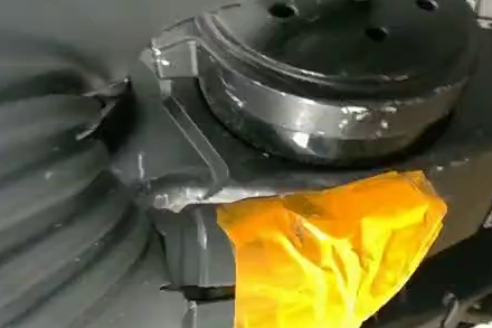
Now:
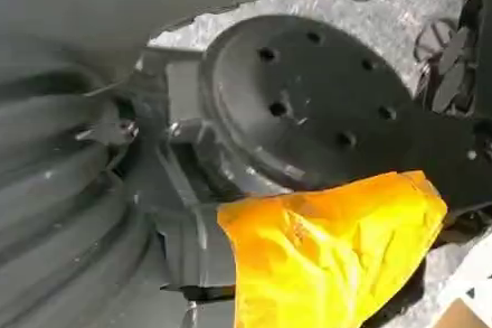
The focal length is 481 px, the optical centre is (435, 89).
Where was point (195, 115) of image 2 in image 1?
[185, 36]
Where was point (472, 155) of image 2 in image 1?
out of view
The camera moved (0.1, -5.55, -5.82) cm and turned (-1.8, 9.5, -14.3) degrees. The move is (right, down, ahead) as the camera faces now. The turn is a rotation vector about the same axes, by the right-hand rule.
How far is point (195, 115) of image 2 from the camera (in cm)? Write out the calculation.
Same point in image 1: (185, 36)
Lens distortion: small
Corrected for the turn = (185, 36) rotated by (1.8, -9.5, 14.3) degrees = (98, -63)
Disparity in y = -63 - 115 = -178 px
Pixels from centre = -63 - 89 = -152 px
Depth = (focal length * move down - pixels from centre * move ahead) / disparity = (481 * (-5.55) - (-152) * (-5.82)) / (-178) = (-2669.55 - 884.64) / (-178) = -3554.19 / (-178) = 20.0 cm
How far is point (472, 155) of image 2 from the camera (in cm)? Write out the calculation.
Same point in image 1: out of view, so can't triangulate
Estimated depth: about 33.9 cm
